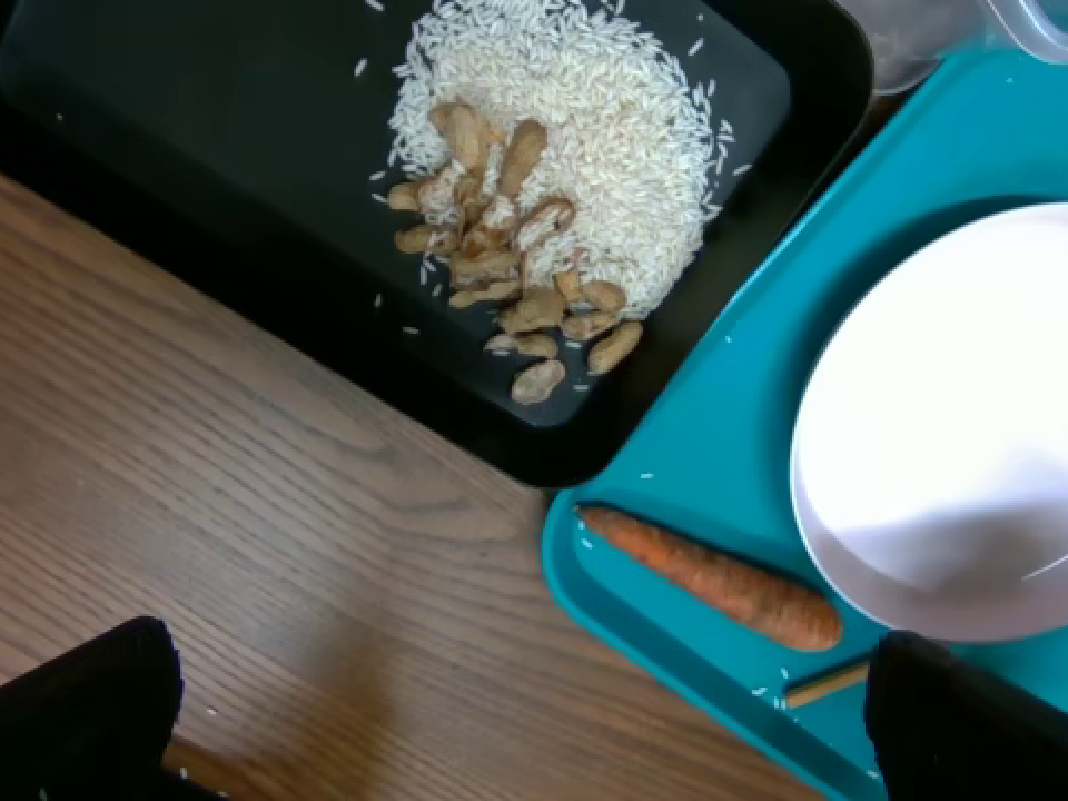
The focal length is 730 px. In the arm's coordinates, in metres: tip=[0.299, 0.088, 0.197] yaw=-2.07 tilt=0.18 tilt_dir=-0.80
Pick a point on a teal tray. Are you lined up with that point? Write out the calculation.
Teal tray: at (1020, 132)
Where the gripper would land: (498, 347)
Error right in the picture ≈ 0.199 m
Error up in the picture ≈ 0.082 m
Picture right, in the arm's axes = (cos(yaw), sin(yaw)) = (cos(-2.07), sin(-2.07)) = (-0.479, -0.878)
Picture up, in the arm's axes = (-sin(yaw), cos(yaw)) = (0.878, -0.479)
Move = error right × picture right + error up × picture up = 0.199 × (-0.479, -0.878) + 0.082 × (0.878, -0.479) = (-0.023, -0.214) m
New position = tip + move = (0.299, 0.088) + (-0.023, -0.214) = (0.276, -0.126) m
Length of the move = √((-0.023)² + (-0.214)²) = 0.215 m
Lined up (within 0.02 m)? 0.215 ≥ 0.02, so no
